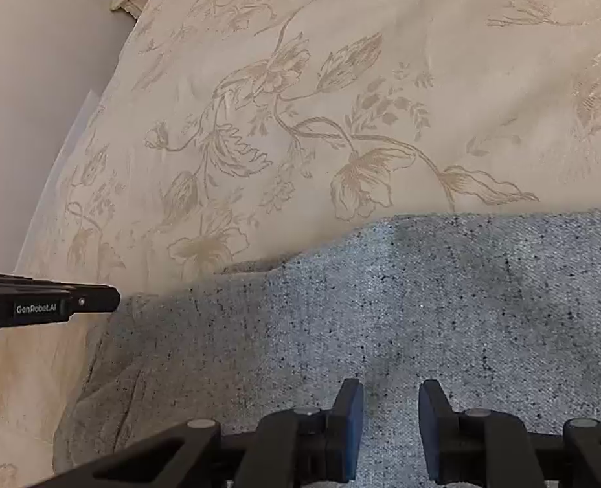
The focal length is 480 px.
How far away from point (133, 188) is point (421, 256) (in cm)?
32.3

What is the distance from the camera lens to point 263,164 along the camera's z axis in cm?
33.8

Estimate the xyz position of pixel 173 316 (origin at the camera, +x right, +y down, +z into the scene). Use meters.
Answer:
(-0.081, 0.044, 0.294)

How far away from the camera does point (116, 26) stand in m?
1.48

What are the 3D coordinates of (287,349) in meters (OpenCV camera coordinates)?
(-0.007, 0.053, 0.242)

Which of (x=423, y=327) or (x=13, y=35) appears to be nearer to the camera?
(x=423, y=327)

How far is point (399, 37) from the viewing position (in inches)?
12.24

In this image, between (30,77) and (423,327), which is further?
(30,77)

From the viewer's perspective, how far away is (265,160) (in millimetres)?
338

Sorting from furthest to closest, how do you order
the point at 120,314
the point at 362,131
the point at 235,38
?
1. the point at 235,38
2. the point at 120,314
3. the point at 362,131

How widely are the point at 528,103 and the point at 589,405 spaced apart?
158mm

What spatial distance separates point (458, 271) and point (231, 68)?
31.2 centimetres

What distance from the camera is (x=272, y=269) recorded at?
10.34 inches

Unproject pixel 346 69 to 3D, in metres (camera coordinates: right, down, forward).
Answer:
(0.029, -0.125, 0.329)

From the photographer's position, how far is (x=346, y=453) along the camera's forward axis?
3.73 inches

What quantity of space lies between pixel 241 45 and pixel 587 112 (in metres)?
0.33

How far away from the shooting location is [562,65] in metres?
0.22

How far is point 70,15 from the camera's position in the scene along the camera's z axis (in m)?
1.33

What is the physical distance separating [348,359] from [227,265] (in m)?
0.12

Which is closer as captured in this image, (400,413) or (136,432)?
(400,413)

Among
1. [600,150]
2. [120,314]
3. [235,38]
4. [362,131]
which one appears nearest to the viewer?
[600,150]

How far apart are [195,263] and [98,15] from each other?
4.899 feet

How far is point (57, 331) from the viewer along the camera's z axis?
0.44m
